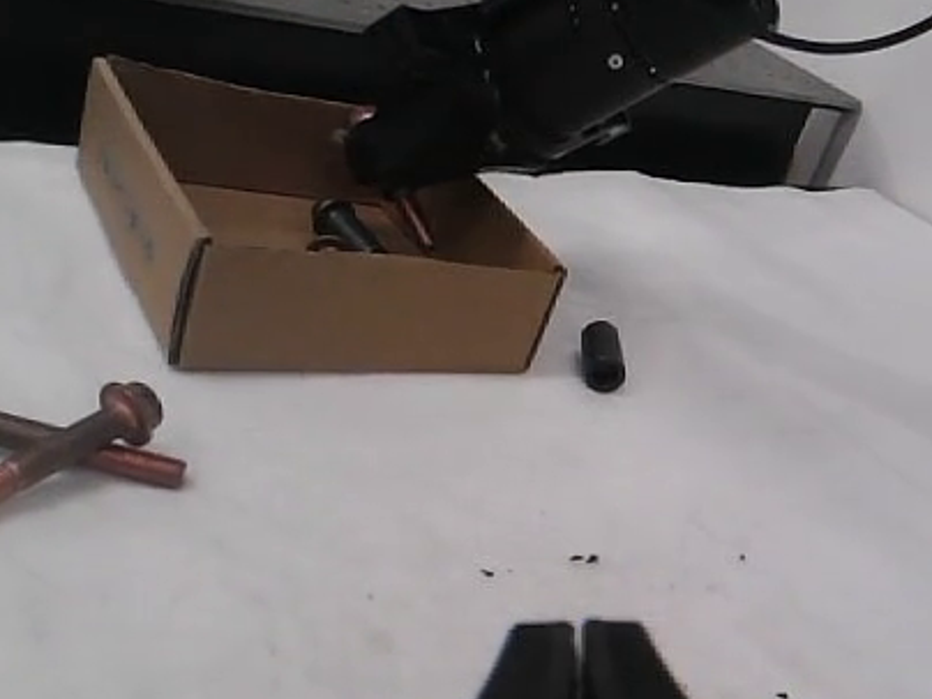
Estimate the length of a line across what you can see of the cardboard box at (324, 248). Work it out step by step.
Real size ≈ 18.6 cm
Endpoints: (93, 201), (554, 295)
Apparent size = √((554 - 93)² + (295 - 201)²) = 470 px
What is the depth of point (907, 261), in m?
0.808
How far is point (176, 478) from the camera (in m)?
0.341
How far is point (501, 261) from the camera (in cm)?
48.4
